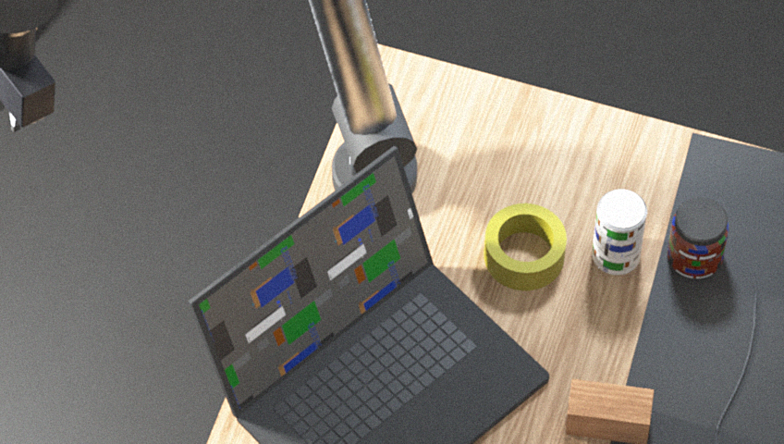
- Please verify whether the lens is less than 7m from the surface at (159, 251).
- Yes
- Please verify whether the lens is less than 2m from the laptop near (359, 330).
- No
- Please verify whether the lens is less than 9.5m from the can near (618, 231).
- Yes
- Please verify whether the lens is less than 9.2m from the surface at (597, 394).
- Yes
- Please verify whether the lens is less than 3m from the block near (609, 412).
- No
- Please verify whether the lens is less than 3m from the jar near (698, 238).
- No
